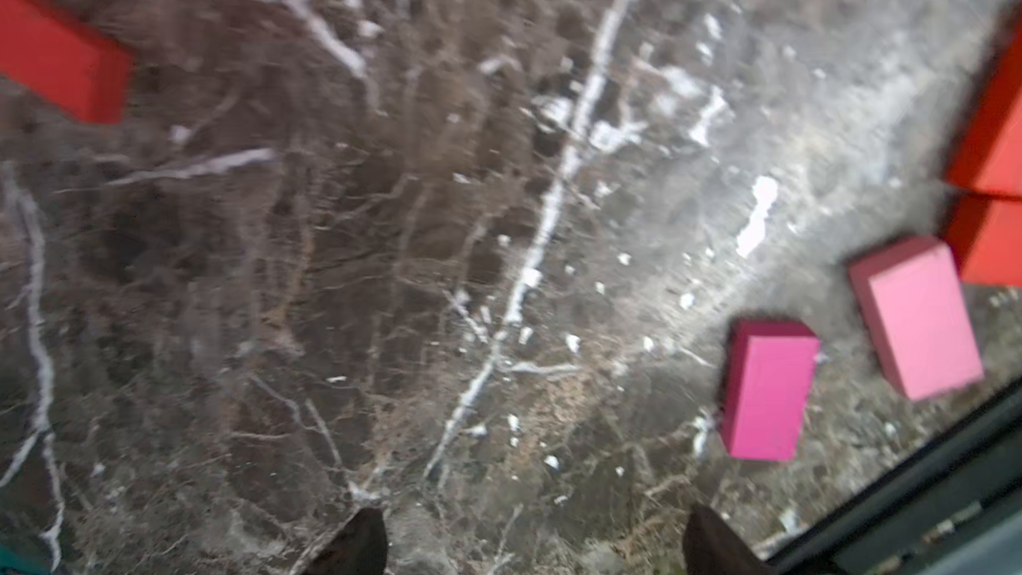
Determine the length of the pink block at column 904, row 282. 6.3 cm
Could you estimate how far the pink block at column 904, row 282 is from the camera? 16.4 cm
